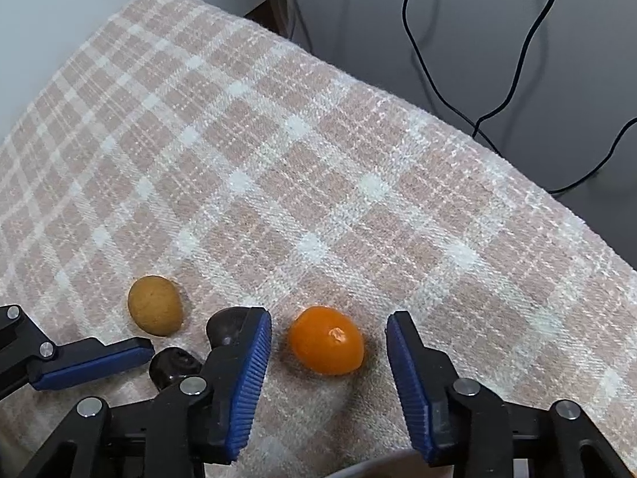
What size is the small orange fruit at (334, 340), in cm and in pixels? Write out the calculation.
Actual size: about 2.7 cm
Endpoints: (288, 340), (363, 340)
Size in the image = 363 - 288 = 75 px
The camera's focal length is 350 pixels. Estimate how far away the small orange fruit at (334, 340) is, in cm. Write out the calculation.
Distance = focal length * actual size / size in the image = 350 * 2.7 / 75 = 12.6 cm
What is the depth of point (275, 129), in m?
0.170
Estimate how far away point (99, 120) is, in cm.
20.1
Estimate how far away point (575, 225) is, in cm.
13.7
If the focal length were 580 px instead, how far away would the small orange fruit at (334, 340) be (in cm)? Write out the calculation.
Distance = focal length * actual size / size in the image = 580 * 2.7 / 75 = 20.9 cm
